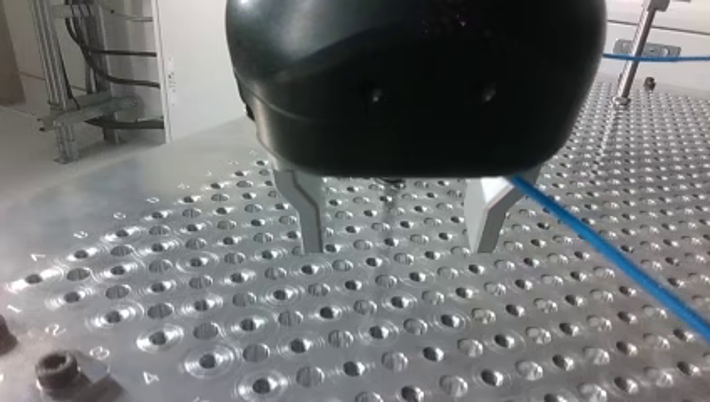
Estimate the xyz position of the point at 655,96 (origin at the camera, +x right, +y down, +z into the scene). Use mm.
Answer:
(324, -133, 562)

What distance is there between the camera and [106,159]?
6.021 ft

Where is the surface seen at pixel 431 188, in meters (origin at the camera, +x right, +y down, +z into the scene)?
(0.040, -0.016, 0.291)

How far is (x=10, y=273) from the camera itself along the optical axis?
188 millimetres

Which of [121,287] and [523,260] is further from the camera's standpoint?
[523,260]

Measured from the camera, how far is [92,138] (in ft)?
6.46

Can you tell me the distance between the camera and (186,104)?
159.3cm

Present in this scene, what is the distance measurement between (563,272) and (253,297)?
134mm

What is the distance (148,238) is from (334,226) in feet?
0.27

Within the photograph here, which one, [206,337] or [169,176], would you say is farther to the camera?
[169,176]

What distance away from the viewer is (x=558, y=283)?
0.22m

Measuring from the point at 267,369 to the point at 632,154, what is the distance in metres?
0.33

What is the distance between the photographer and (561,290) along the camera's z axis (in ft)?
0.70

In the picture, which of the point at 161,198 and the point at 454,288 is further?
the point at 161,198

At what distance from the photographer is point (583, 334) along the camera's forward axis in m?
0.19

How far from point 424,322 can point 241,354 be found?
66mm

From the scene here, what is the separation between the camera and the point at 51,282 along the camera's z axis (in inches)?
7.32
